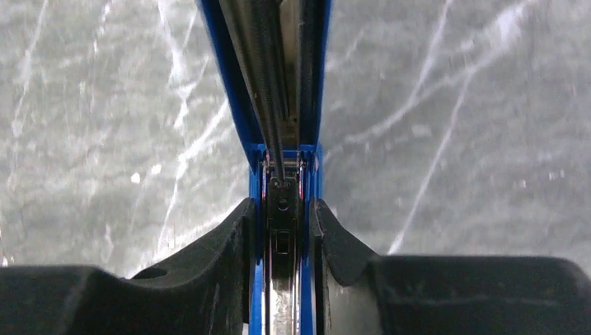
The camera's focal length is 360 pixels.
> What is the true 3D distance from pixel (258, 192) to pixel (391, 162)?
63 mm
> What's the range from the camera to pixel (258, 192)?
141 mm
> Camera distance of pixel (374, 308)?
39 mm
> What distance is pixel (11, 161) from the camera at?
165 mm
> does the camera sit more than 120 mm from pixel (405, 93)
yes
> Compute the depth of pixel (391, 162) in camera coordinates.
163 mm
